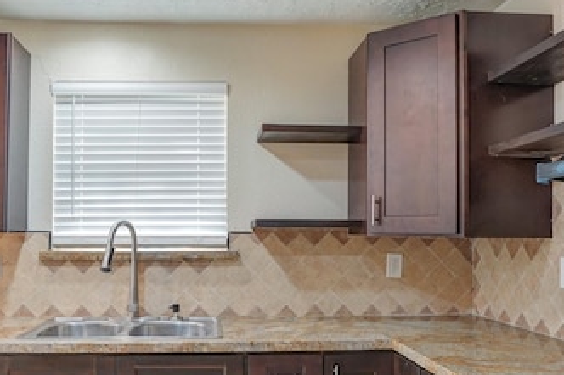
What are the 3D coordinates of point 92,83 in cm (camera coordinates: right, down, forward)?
(-95, -52, 296)

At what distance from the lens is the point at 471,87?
2456mm

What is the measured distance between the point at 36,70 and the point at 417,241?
2.10 m

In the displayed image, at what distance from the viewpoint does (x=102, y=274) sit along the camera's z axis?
2.92 metres

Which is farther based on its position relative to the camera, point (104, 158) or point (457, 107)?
point (104, 158)

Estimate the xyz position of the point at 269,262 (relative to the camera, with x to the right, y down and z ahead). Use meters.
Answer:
(-0.07, 0.38, 2.99)

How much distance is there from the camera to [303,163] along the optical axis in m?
3.06

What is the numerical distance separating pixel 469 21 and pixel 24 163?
2103 mm

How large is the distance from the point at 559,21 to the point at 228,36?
1.49 metres

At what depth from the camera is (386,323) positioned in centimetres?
280

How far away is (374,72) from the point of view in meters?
2.70

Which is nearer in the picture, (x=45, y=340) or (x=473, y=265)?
(x=45, y=340)

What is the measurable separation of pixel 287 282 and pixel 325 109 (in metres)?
0.90

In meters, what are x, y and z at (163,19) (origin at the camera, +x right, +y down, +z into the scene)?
(-0.59, -0.82, 2.94)

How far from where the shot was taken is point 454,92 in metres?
2.46

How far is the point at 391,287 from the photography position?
9.95 feet

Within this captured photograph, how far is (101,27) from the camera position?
2980mm

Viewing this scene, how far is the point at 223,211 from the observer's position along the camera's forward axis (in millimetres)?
3015

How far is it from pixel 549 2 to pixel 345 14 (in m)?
0.88

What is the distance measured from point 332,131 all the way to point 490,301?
1.11 m
